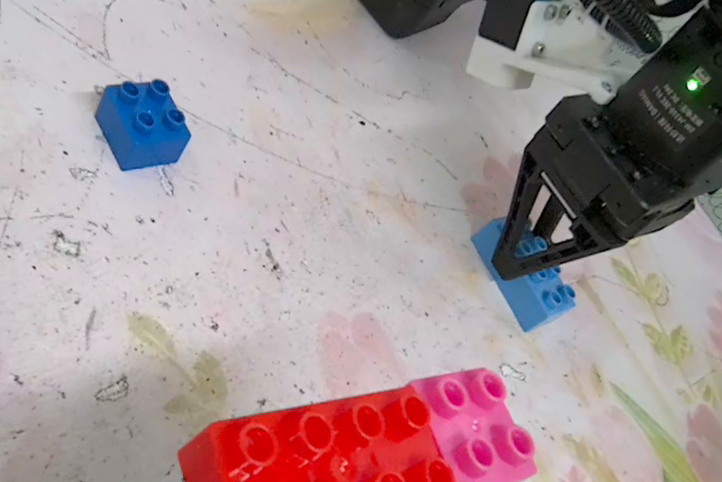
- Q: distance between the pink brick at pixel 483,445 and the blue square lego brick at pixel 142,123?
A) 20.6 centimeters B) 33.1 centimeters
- A
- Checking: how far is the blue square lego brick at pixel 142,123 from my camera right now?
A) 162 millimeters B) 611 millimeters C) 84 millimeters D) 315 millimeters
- D
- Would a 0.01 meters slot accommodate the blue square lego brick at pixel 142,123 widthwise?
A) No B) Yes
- A
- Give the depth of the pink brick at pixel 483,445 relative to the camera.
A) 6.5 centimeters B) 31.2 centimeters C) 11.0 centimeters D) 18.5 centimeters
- D
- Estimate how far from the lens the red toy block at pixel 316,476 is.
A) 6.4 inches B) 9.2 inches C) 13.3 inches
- A
